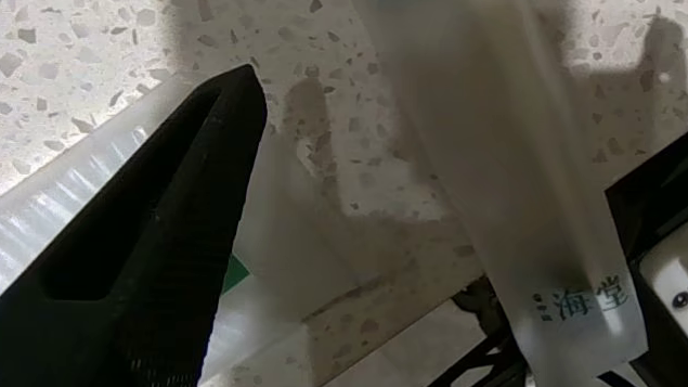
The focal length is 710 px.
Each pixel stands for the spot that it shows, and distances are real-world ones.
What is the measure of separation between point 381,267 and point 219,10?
75 millimetres

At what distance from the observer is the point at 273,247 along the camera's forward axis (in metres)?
0.179

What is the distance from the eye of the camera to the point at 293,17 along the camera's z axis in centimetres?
16.4

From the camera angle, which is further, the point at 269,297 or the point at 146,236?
the point at 269,297

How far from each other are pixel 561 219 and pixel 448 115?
39 millimetres

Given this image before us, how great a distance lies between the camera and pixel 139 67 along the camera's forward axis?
0.549ft

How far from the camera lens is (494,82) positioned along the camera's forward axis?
0.158 meters

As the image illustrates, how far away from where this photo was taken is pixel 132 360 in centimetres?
8.2

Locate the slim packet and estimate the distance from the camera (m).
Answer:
(454, 57), 0.156 m

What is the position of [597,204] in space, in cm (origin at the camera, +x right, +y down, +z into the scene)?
(6.4, 0.3, 17.0)

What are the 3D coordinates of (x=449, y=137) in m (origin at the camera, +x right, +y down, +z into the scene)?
(0.025, -0.013, 0.165)

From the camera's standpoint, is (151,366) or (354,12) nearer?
(151,366)

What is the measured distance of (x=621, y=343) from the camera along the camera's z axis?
180 millimetres

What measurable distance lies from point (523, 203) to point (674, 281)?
0.213m

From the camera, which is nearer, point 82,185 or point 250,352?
point 82,185

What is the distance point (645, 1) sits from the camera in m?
0.158

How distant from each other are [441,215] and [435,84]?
0.037 metres

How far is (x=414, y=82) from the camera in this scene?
160 millimetres
